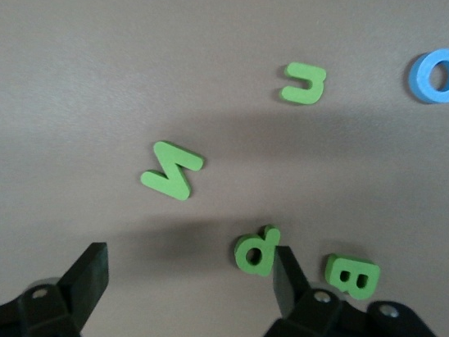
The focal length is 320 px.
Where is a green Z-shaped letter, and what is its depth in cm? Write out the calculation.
Location: (172, 183)
Opposite edges: (162, 192), (181, 147)
Size in pixels = sqrt((181 - 162)^2 + (192 - 147)^2) = 49 px
Physical size: about 3.0 cm
Depth = focal length * physical size / size in pixels = 320 * 3.0 / 49 = 19.6 cm
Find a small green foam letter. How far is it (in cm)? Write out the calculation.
Location: (354, 275)
Opposite edges: (325, 271), (377, 283)
Size in pixels = sqrt((377 - 325)^2 + (283 - 271)^2) = 53 px
Physical size: about 3.4 cm
Depth = focal length * physical size / size in pixels = 320 * 3.4 / 53 = 20.5 cm
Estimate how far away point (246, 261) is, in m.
0.201
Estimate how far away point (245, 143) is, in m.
0.201
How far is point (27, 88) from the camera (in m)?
0.197
